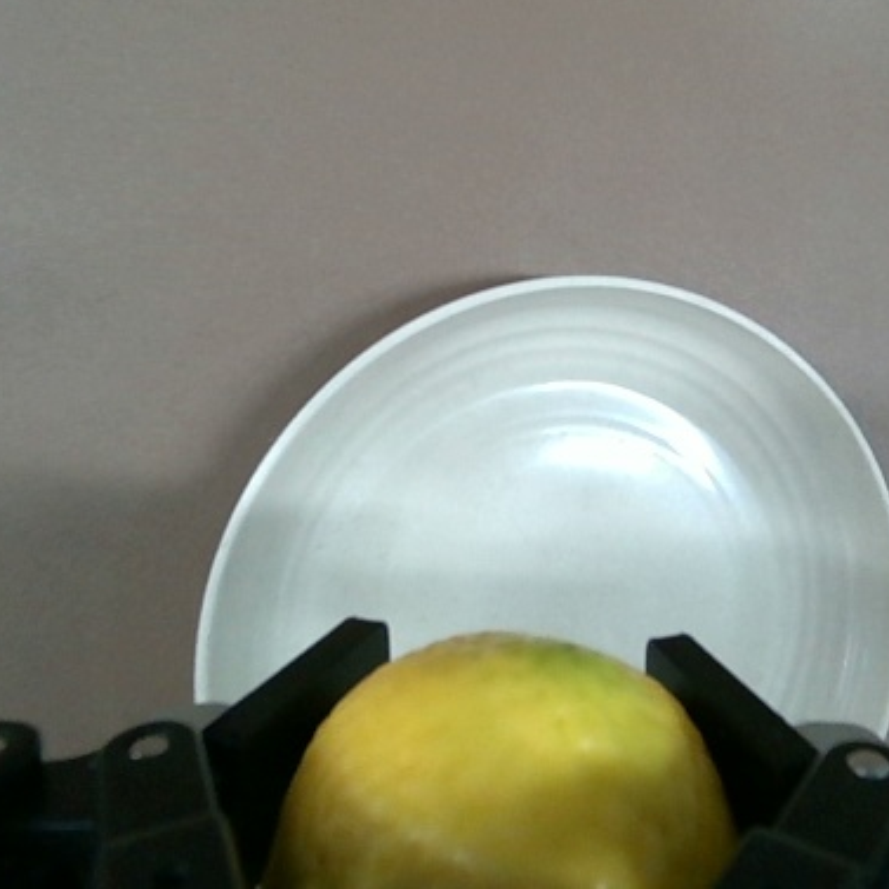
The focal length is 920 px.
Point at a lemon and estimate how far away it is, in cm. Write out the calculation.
Pixel: (489, 760)
Edge pixels: (303, 760), (710, 760)
Apparent size = 710 - 303 = 407 px
Physical size ≈ 4.9 cm
Depth = focal length · physical size / apparent size = 920 · 4.9 / 407 = 11.1 cm
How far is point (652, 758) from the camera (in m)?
0.110
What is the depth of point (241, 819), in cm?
9.0
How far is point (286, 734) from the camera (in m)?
0.116
